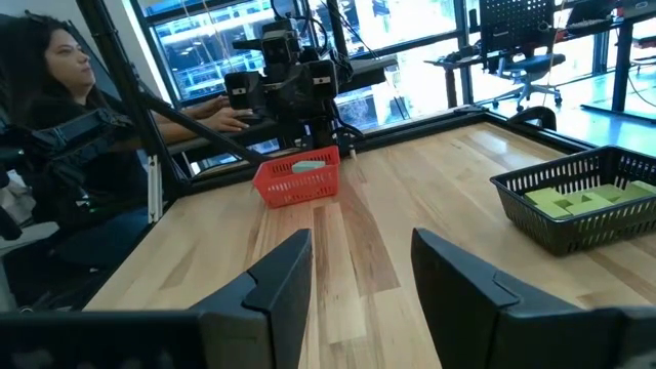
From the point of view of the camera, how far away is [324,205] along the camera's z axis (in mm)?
558

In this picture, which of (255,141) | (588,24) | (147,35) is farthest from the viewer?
(147,35)

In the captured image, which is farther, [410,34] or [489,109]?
[410,34]

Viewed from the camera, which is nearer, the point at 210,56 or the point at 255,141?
the point at 255,141

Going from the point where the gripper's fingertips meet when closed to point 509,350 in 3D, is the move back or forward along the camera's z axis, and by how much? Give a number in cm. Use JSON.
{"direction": "back", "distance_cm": 5.4}

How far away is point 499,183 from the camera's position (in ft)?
1.247

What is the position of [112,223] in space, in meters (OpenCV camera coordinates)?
(-0.528, 0.092, 0.781)

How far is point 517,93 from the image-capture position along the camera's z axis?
3.397 metres

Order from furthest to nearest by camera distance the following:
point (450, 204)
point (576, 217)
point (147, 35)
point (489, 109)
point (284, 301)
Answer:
point (147, 35)
point (489, 109)
point (450, 204)
point (576, 217)
point (284, 301)

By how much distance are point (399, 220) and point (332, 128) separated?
0.341 meters

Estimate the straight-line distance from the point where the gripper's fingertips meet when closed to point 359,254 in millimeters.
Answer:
309

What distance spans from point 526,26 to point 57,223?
102.44 inches

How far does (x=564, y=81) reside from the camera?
3514 mm

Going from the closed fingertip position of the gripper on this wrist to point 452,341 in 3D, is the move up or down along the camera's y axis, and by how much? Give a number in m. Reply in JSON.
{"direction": "down", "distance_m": 0.018}

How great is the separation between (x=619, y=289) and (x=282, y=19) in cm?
59.4

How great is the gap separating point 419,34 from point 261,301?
3793 millimetres

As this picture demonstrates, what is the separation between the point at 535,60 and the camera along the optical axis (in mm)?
2993

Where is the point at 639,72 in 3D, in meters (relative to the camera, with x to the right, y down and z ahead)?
(2.724, -1.013, 2.943)

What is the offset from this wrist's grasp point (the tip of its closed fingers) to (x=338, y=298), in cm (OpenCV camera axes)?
(-0.6, 10.0, 23.8)

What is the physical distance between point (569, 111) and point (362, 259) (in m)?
3.817

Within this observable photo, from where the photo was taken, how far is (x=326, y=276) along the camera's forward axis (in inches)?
15.24

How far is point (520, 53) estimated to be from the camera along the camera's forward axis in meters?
2.257

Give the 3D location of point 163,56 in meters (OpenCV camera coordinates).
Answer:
(-1.726, -1.298, 3.322)

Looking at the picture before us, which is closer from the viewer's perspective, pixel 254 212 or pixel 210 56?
pixel 254 212

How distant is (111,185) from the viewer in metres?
0.886

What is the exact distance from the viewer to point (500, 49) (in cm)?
218.5

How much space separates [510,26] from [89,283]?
2525 mm
